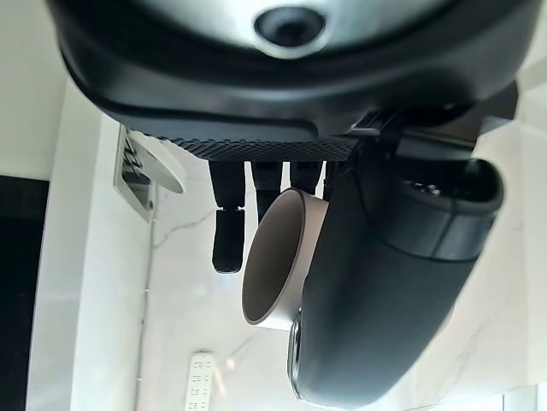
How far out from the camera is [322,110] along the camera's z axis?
53 mm

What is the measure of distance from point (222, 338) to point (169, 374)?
159mm

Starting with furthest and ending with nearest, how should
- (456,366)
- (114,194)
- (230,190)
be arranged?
(456,366)
(114,194)
(230,190)

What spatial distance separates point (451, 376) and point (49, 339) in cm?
129.9

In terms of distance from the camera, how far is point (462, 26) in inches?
1.58

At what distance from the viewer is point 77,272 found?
0.847 ft

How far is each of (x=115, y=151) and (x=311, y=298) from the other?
34.4 centimetres

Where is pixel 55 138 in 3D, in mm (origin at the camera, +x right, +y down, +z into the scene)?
(-257, -86, 288)

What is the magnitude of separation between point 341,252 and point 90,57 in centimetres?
6.4

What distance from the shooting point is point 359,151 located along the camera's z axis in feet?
0.200

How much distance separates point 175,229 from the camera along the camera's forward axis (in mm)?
753

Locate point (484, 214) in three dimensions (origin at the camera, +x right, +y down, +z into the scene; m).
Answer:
(0.040, 0.000, 0.052)

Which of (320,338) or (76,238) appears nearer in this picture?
(320,338)

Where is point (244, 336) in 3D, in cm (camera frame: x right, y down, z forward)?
(-13.1, 37.5, 80.5)

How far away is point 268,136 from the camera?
6.3cm

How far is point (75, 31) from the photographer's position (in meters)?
0.043

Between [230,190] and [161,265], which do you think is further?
[161,265]

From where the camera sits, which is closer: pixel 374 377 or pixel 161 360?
pixel 374 377

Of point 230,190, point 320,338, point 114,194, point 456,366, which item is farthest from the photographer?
point 456,366

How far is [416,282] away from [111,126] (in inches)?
13.50

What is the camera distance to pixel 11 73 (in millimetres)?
281

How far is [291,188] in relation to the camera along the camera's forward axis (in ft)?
0.463

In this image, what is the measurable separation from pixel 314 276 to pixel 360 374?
0.107 ft
